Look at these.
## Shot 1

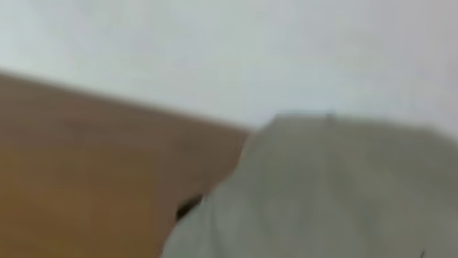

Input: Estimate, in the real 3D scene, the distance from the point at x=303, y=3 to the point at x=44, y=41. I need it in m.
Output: approx. 0.335 meters
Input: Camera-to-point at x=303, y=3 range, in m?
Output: approx. 0.578 meters
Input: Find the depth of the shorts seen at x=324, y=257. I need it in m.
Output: approx. 0.364 meters
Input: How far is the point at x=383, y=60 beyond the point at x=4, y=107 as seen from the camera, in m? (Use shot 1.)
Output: approx. 0.095 meters
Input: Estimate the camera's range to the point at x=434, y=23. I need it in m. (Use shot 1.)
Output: approx. 0.595 meters
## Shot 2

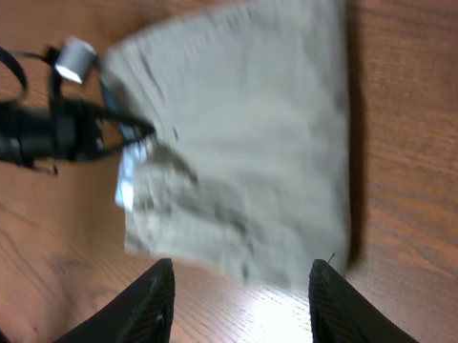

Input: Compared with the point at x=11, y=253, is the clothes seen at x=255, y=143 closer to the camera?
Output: yes
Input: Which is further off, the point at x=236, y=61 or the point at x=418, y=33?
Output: the point at x=236, y=61
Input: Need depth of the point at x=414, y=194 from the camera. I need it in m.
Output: approx. 0.256 meters
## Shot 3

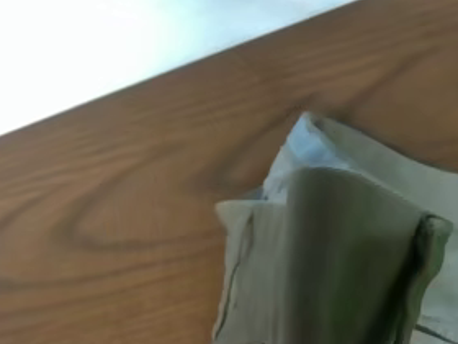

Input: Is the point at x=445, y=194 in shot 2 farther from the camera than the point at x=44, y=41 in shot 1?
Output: no
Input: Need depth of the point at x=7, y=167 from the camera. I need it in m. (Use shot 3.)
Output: approx. 0.438 meters
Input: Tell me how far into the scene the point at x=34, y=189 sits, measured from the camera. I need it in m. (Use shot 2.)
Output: approx. 0.534 meters
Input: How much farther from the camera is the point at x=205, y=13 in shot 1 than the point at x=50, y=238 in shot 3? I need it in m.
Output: 0.176 meters
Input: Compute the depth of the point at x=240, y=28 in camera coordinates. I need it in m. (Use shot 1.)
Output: approx. 0.587 meters
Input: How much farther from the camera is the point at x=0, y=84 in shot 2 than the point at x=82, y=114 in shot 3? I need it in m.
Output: 0.191 meters
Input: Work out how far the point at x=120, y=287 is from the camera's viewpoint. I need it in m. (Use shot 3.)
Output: approx. 0.368 meters
